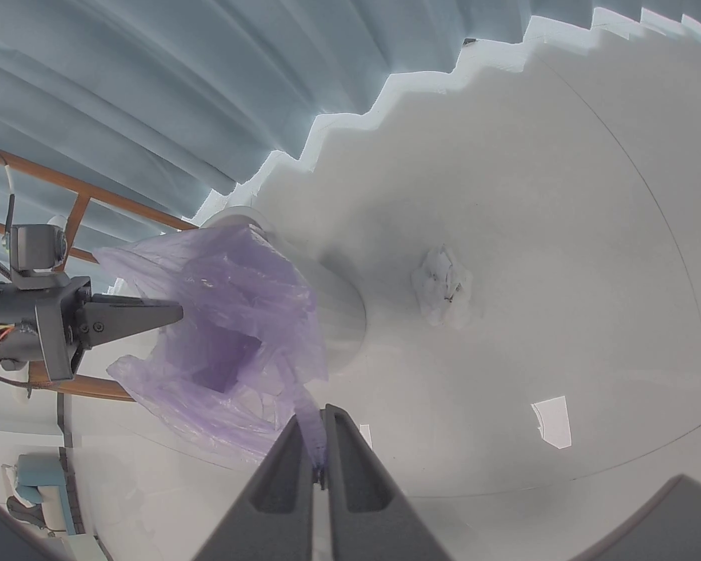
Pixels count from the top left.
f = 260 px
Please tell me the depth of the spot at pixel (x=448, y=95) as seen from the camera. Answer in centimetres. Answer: 44.3
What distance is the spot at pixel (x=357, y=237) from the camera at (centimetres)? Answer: 47.2
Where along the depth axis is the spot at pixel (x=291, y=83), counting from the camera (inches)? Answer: 18.4
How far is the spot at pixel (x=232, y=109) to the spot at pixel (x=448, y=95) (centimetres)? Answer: 47.9
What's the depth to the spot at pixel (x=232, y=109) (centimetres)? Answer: 50.0
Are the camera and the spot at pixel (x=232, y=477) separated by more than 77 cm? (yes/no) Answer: no
